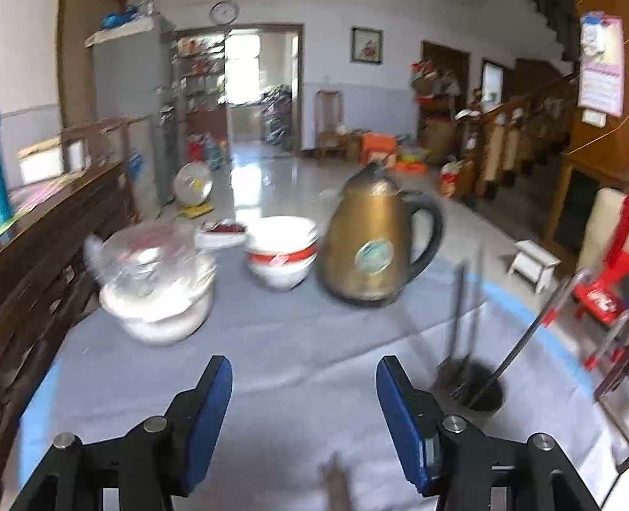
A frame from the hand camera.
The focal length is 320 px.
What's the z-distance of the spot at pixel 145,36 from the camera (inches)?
The spot at pixel 145,36 sits about 74.9 inches away.
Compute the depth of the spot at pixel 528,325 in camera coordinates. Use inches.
18.6 inches.
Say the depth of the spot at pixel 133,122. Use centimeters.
I'd say 172.6 centimeters.
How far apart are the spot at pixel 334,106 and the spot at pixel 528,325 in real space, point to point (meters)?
Roughly 4.236 meters.
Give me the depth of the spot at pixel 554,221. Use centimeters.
Somewhere near 180.2 centimeters.
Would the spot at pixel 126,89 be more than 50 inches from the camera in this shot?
yep
